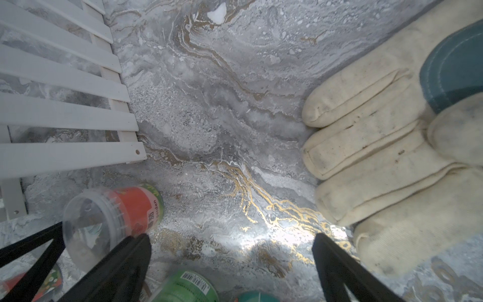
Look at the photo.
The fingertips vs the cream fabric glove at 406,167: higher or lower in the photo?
lower
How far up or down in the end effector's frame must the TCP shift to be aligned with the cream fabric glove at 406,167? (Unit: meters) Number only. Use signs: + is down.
-0.021
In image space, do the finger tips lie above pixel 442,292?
yes
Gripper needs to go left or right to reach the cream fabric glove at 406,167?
right
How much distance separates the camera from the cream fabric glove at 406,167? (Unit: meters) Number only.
0.122
